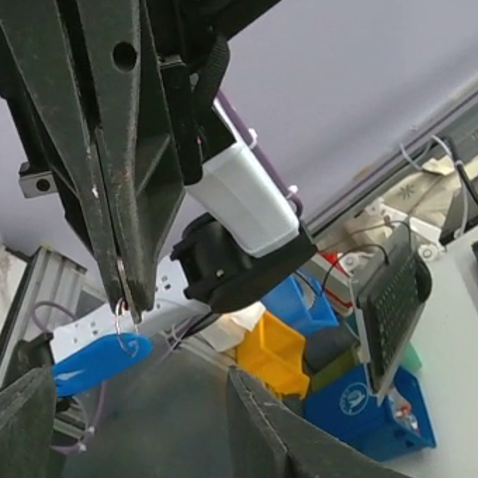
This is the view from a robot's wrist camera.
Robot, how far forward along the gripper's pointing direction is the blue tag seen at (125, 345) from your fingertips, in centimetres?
About 2.6 cm.
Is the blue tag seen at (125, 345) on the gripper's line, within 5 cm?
Yes.
